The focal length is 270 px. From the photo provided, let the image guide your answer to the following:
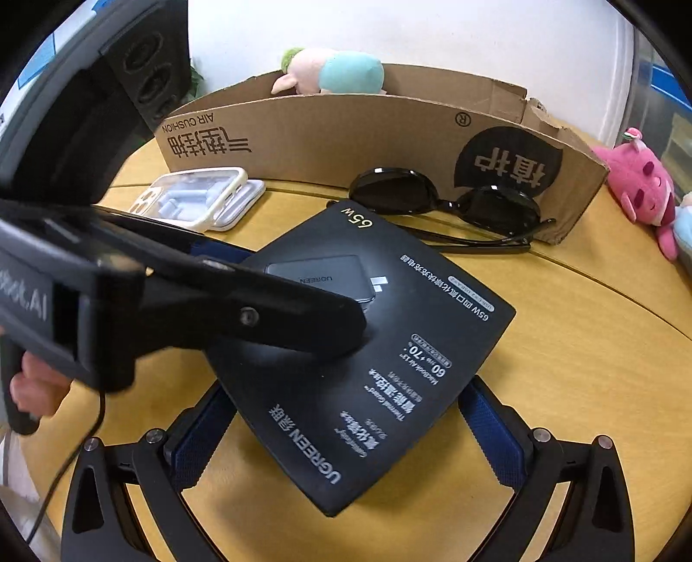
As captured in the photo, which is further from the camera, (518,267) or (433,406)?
(518,267)

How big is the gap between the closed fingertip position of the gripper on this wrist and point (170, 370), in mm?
110

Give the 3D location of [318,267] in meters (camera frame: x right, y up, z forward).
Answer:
(-0.011, 0.011, 0.098)

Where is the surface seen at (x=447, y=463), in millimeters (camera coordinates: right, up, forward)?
(46, -77, 101)

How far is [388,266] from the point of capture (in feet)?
0.318

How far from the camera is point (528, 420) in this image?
4.22 inches

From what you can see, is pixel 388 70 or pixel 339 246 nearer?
pixel 339 246

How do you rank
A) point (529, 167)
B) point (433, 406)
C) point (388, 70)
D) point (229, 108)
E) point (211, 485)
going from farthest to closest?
point (388, 70) > point (229, 108) > point (529, 167) > point (211, 485) > point (433, 406)

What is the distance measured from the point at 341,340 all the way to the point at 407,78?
1.542 ft

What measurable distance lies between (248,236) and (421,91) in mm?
392

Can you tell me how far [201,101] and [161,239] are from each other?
0.322 meters

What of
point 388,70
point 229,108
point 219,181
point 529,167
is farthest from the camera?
point 388,70

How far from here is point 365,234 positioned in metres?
0.106

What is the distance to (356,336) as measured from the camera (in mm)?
80

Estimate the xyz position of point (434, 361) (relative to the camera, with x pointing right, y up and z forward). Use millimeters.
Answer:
(26, -20, 78)

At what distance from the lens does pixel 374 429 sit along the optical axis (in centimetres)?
6.9

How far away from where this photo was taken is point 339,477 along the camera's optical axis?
0.063m

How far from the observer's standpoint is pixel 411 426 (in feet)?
0.226

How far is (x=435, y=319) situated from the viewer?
3.34 inches

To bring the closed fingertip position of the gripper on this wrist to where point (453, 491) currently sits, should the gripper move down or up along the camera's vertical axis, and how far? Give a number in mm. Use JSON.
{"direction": "down", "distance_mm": 53}

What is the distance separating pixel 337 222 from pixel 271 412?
78 mm

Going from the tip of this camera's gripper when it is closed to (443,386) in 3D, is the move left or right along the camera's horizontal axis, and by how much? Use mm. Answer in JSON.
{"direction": "right", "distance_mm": 27}

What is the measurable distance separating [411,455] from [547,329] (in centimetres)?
11.3

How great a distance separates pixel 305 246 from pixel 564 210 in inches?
7.02

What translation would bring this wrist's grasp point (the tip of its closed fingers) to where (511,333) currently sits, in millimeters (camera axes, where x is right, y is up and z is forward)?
(94, 15, 7)

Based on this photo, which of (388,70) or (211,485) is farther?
(388,70)

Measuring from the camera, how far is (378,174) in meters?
0.156
